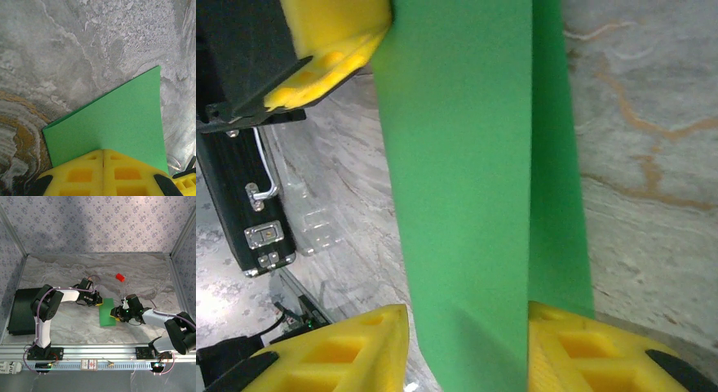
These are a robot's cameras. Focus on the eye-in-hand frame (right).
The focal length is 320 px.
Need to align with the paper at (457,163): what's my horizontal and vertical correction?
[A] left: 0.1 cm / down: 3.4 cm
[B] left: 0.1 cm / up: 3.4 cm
B
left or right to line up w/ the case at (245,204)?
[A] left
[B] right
A
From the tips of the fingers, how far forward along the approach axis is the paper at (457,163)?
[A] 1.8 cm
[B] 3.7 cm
B
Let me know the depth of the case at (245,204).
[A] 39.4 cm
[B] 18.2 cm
A
